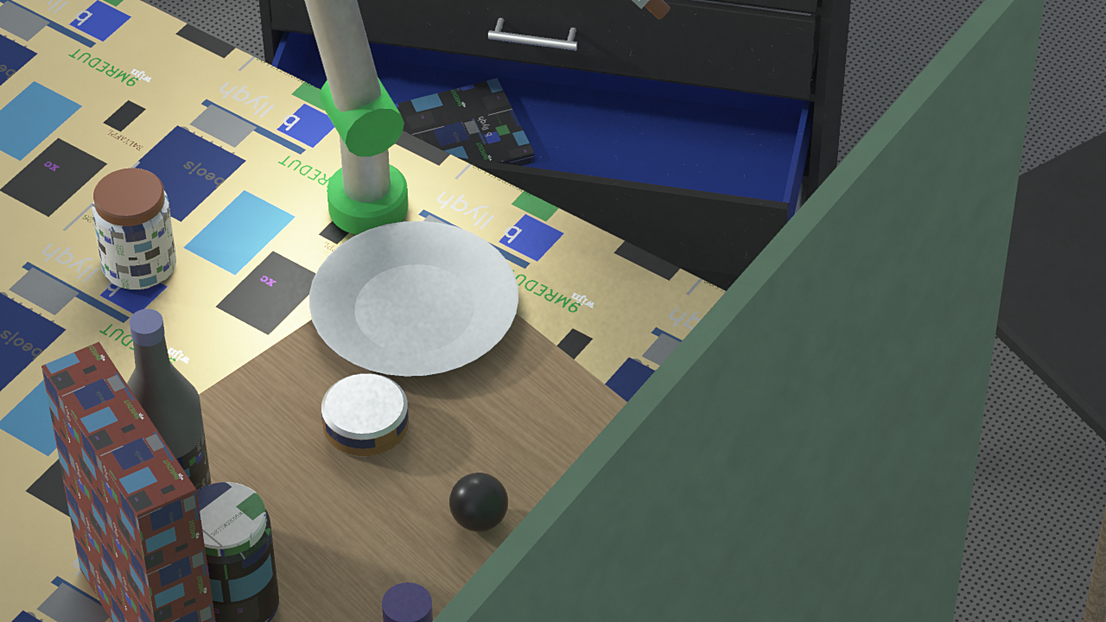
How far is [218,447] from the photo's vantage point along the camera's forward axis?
312.9 cm

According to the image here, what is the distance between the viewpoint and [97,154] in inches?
134.00

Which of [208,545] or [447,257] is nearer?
[208,545]

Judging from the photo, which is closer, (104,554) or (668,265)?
(104,554)

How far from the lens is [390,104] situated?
3213 millimetres

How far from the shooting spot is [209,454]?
3.123 m

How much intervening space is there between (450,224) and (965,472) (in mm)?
596

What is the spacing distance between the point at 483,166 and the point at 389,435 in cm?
101.4

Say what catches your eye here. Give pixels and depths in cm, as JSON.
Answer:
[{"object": "jar", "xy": [238, 553], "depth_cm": 288.2}, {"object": "box", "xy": [126, 497], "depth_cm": 270.8}]

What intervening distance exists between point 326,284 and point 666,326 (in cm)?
35.1

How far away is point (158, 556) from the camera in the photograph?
108.16 inches

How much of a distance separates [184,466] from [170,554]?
0.648 feet

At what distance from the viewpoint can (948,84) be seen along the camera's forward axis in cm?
263.0

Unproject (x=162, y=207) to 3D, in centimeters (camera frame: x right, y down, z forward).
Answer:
(-39.6, -10.4, 321.3)

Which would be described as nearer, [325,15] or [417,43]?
[325,15]

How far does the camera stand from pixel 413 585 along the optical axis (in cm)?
294.2

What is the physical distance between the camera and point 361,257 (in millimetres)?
3281

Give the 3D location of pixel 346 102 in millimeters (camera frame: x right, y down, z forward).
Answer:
(-208, -210, 3194)
